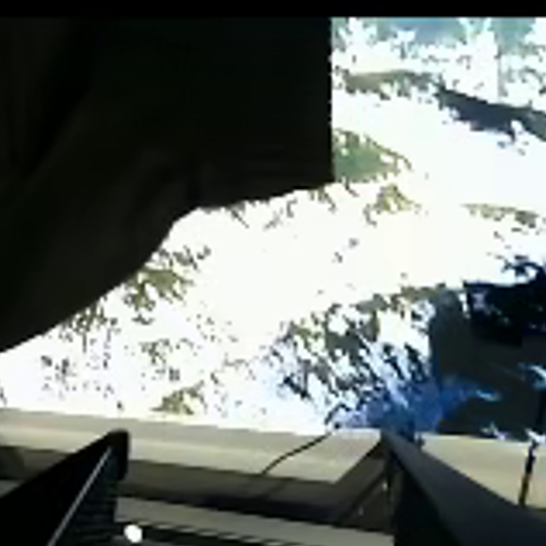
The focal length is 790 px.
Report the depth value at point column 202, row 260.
Approximately 31.0 cm.
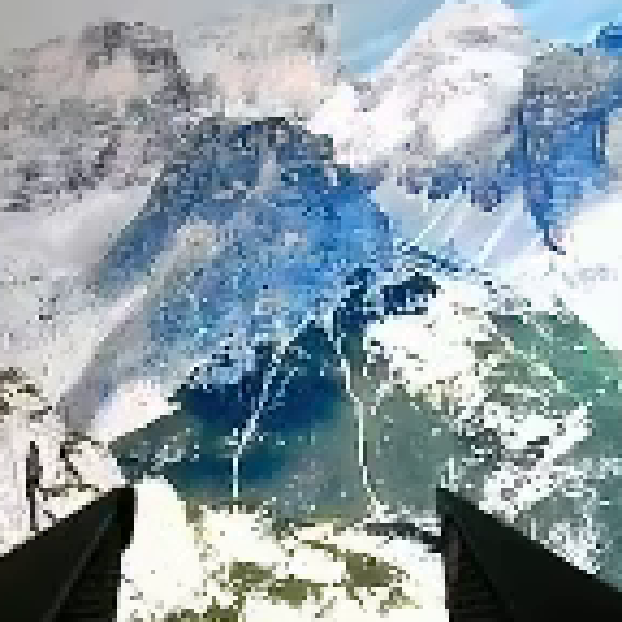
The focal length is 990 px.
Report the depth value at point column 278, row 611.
Approximately 55.8 cm.
